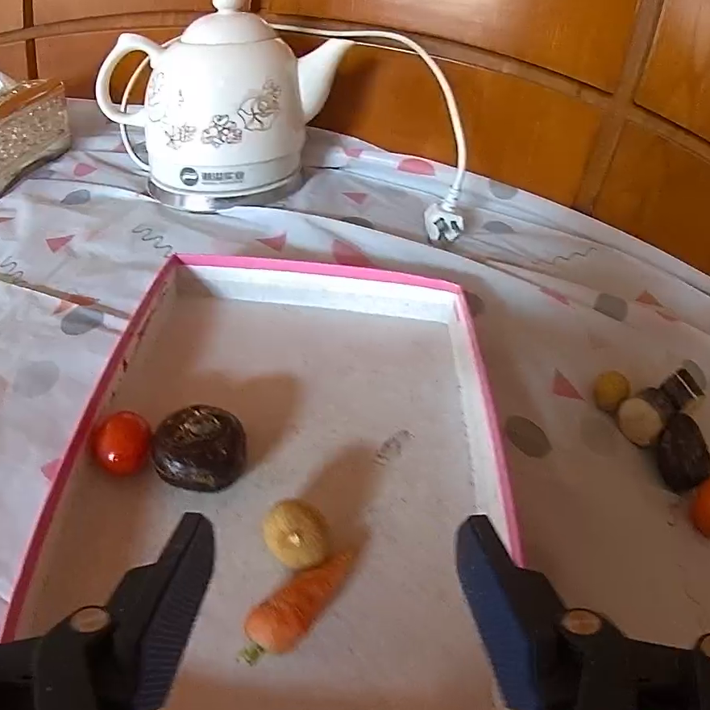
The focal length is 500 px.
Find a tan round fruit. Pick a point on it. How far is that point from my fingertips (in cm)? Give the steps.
Where the fingertips would meet: at (332, 521), depth ≈ 13.1 cm
Tan round fruit: at (296, 534), depth ≈ 18.4 cm
Forward = object depth - fingertip depth = 18.4 - 13.1 = 5.3 cm
Right of the fingertips ≈ -1.4 cm
Down from the fingertips ≈ 2.0 cm
Straight-line distance = sqrt(forward^2 + right^2 + down^2) = sqrt(5.3^2 + (-1.4)^2 + 2.0^2) = 5.8 cm
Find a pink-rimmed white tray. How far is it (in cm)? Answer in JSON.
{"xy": [418, 395], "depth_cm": 27.1}
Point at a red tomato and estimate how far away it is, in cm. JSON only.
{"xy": [121, 442], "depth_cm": 20.1}
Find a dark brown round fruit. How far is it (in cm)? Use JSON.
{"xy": [199, 448], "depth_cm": 20.3}
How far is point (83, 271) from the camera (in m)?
0.33
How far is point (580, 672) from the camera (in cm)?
6.2
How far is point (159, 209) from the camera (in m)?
0.40
